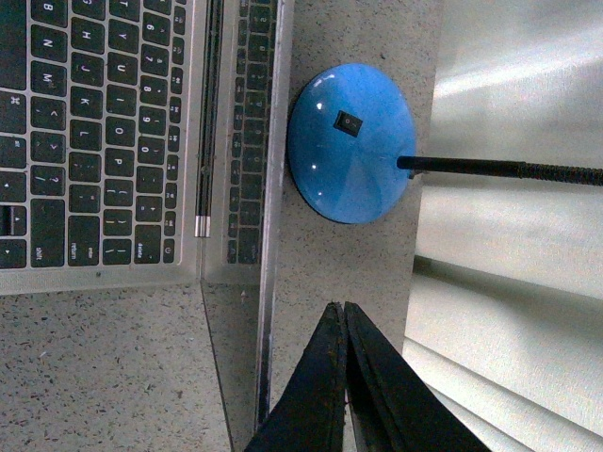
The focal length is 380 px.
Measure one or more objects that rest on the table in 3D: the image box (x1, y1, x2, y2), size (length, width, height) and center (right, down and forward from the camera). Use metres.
blue round lid: [287, 63, 416, 223]; [0.134, 0.119, 0.034]; [0.046, -0.071, 0.322] m

